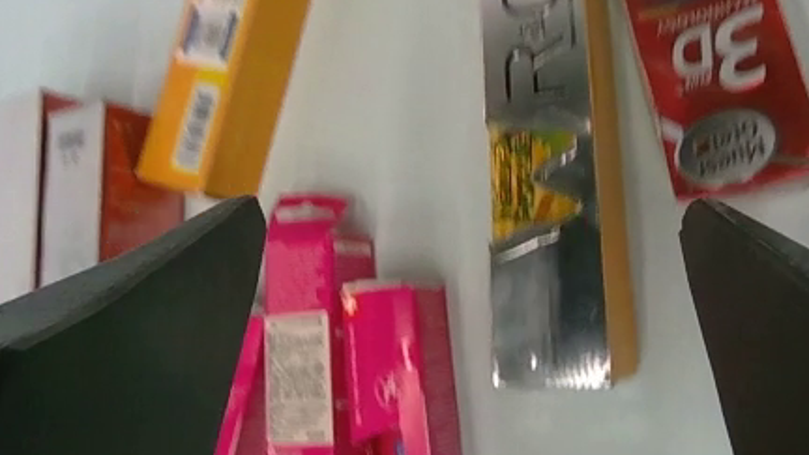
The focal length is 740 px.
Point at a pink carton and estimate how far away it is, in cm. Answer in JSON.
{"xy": [399, 339], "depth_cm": 30.4}
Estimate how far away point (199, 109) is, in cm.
36.8
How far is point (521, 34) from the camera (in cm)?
30.5
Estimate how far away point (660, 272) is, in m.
0.304
